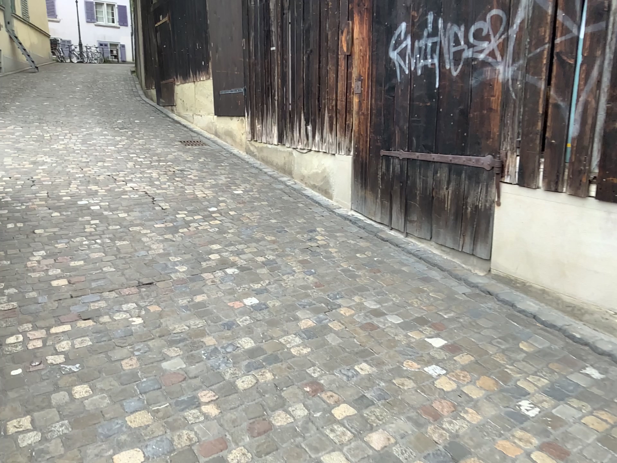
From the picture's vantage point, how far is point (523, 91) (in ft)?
10.1

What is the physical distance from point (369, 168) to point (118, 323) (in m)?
2.70

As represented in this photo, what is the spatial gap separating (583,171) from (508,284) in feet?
3.00

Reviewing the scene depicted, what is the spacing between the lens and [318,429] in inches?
81.5

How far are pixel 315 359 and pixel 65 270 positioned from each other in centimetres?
194

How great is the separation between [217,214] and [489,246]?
250 centimetres

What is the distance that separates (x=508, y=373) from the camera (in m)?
2.48

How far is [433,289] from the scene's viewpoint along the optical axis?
3408 mm

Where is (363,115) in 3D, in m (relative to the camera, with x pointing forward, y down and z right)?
(4.66, -1.05, 0.55)

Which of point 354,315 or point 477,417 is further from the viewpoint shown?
point 354,315

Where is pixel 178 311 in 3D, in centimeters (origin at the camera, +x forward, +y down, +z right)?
(299, 46, -73)

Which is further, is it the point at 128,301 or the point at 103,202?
the point at 103,202

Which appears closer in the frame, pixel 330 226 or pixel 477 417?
pixel 477 417

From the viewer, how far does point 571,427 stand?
83.9 inches

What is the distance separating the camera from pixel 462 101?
354 centimetres

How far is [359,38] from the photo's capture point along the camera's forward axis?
15.2 feet

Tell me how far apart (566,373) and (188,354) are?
186cm

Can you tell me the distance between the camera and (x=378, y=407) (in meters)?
2.21

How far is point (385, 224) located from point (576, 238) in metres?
1.92

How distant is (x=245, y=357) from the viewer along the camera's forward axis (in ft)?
8.38

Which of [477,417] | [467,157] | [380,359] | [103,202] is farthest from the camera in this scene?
[103,202]

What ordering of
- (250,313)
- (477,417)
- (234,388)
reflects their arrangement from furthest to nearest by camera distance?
1. (250,313)
2. (234,388)
3. (477,417)

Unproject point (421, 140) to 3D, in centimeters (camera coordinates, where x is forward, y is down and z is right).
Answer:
(398, -71, 92)
